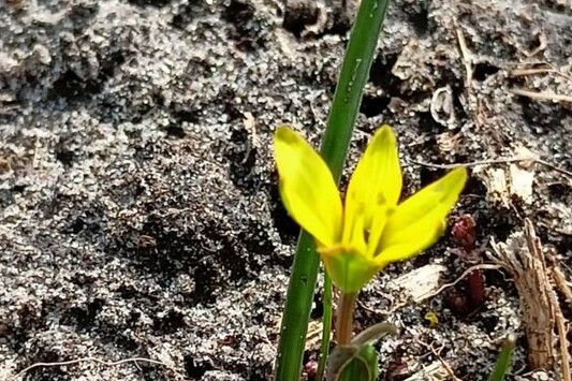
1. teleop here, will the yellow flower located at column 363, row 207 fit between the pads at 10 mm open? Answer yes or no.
No.
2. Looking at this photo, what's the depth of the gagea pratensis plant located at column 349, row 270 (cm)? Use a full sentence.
The gagea pratensis plant located at column 349, row 270 appears at a camera distance of 18 cm.
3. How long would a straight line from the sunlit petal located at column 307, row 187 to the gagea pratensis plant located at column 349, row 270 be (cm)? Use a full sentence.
The sunlit petal located at column 307, row 187 and the gagea pratensis plant located at column 349, row 270 are 1 cm apart.
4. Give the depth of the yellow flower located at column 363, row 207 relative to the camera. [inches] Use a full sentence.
From the lens, the yellow flower located at column 363, row 207 is about 7 in away.
